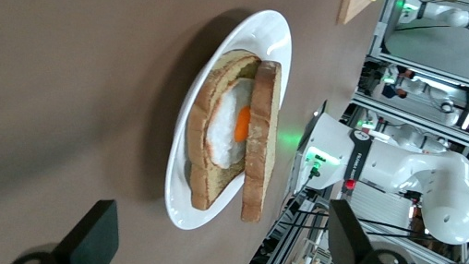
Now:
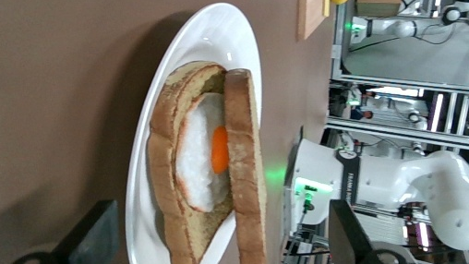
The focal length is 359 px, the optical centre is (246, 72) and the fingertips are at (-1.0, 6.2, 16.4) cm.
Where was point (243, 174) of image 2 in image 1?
[256, 148]
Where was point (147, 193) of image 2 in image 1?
[182, 146]
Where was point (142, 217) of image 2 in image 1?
[177, 163]
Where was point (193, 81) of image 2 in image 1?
[231, 69]
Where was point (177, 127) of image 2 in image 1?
[213, 104]
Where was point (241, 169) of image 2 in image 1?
[255, 145]
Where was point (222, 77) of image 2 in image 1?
[256, 65]
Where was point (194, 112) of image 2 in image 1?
[228, 93]
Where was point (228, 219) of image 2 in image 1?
[239, 176]
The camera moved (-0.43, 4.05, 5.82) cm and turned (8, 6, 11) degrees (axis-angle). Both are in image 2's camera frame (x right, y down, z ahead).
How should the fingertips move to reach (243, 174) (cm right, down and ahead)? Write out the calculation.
In image 1: (256, 148)
Lens distortion: small
Corrected for the turn = (256, 148) rotated by (-8, -6, -11) degrees = (238, 202)
Shift in y = 202 - 174 = 28 px
Pixels from centre = 202 - 72 = 130 px
Depth = (focal length × move down - pixels from centre × move ahead) / shift = (359 × 4.05 - 130 × 5.82) / 28 = (1453.95 - 756.6) / 28 = 697.35 / 28 = 24.9 cm
Right of the camera = (x - centre x) × depth / focal length = (243 - 246) × 24.9 / 359 = -0.2 cm
Down from the camera = (y - centre y) × depth / focal length = (174 - 72) × 24.9 / 359 = 7.1 cm
From the fingertips = (right, down, depth) - fingertips = (-0.2, 7.1, 24.9) - (-1.0, 6.2, 16.4) = (0.8, 0.9, 8.5) cm
Is that point where the fingertips would close? no
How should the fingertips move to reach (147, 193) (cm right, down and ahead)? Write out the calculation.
In image 1: (182, 146)
Lens distortion: small
Corrected for the turn = (182, 146) rotated by (-8, -6, -11) degrees = (160, 218)
Shift in y = 218 - 193 = 25 px
Pixels from centre = 218 - 72 = 146 px
Depth = (focal length × move down - pixels from centre × move ahead) / shift = (359 × 4.05 - 146 × 5.82) / 25 = (1453.95 - 849.72) / 25 = 604.23 / 25 = 24.2 cm
Right of the camera = (x - centre x) × depth / focal length = (147 - 246) × 24.2 / 359 = -6.7 cm
Down from the camera = (y - centre y) × depth / focal length = (193 - 72) × 24.2 / 359 = 8.2 cm
From the fingertips = (right, down, depth) - fingertips = (-6.7, 8.2, 24.2) - (-1.0, 6.2, 16.4) = (-5.7, 2.0, 7.8) cm
Is that point where the fingertips would close? no
